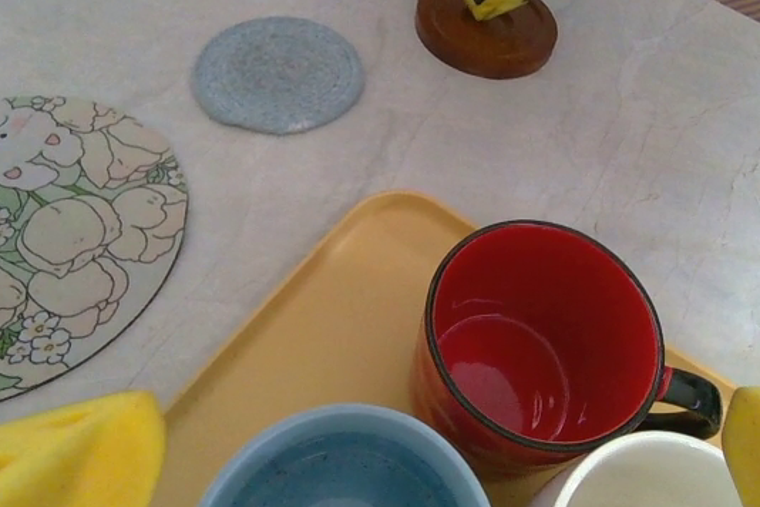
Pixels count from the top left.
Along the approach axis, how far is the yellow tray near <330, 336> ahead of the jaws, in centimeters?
15.0
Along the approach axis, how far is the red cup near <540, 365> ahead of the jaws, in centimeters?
14.5
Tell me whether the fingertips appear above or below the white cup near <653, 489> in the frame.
above
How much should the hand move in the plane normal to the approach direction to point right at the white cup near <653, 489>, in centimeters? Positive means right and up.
[7.4, -10.0]
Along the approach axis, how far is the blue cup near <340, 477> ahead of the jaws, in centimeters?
9.1
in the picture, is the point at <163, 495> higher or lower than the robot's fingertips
lower
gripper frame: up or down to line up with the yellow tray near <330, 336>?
down
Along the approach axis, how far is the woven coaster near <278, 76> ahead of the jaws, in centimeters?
29.7
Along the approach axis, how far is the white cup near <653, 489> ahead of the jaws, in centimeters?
6.3
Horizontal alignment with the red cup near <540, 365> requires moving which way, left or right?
right
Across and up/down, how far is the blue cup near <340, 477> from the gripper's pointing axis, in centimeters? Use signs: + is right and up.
[-4.1, -12.9]
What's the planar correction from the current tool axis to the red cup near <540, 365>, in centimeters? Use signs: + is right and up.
[4.9, -11.7]
